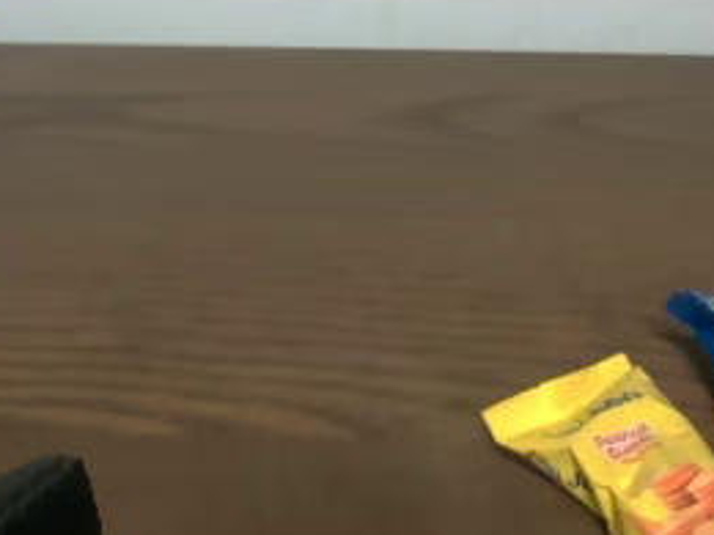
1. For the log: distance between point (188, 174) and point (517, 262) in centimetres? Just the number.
18.1
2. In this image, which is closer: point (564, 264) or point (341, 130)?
point (564, 264)
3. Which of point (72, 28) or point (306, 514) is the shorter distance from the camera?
point (306, 514)
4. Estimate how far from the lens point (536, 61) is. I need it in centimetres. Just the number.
56.4
